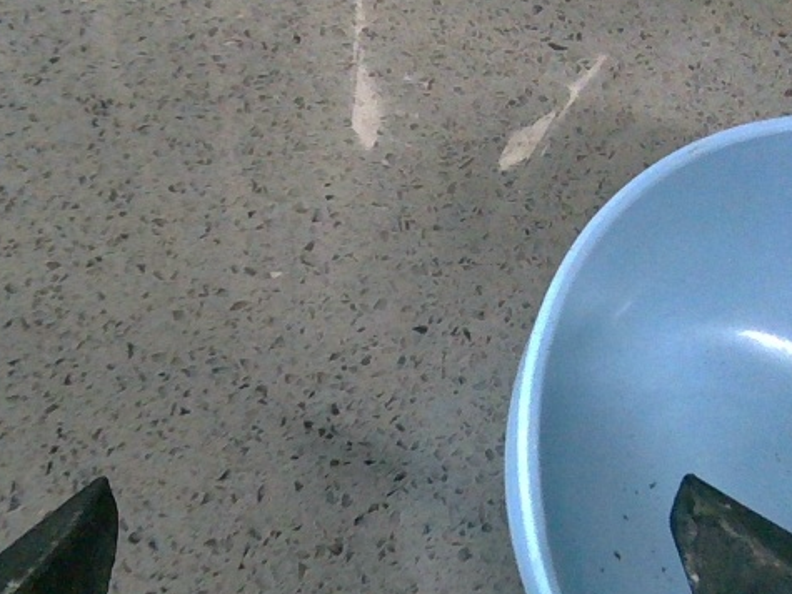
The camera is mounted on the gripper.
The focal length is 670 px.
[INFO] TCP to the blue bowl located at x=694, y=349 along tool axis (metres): 0.066
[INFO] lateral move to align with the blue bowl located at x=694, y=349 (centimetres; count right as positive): 8.3
